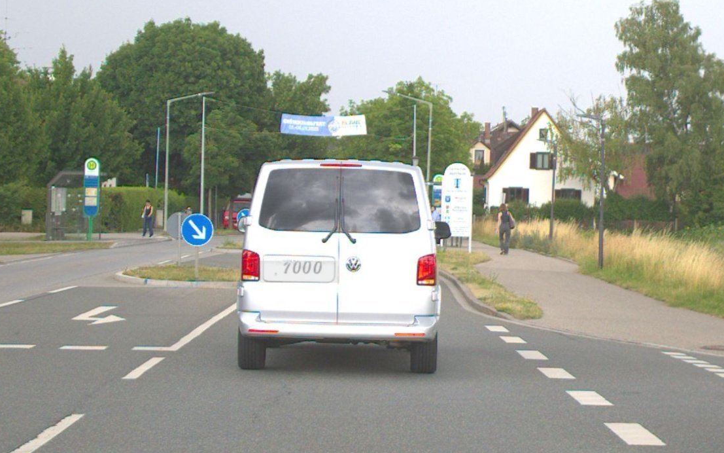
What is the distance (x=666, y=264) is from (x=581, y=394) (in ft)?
106

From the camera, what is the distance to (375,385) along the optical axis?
744 inches

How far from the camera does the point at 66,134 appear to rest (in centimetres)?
7741

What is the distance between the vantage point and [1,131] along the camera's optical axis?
2713 inches

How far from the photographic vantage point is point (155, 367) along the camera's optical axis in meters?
20.5

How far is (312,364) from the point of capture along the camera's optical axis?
21.3 meters

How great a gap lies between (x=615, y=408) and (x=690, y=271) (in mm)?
32248

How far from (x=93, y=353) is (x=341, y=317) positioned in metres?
3.49

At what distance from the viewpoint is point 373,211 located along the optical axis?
65.2 feet

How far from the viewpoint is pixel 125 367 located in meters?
20.5

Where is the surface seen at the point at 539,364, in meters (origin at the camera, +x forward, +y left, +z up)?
(22.27, -1.77, -1.36)

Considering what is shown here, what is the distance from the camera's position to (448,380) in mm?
20047

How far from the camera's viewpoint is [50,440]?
1426 centimetres

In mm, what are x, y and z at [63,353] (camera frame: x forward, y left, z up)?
(22137, 2947, -1244)

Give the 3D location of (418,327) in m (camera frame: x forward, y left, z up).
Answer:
(19.81, -0.50, -0.89)
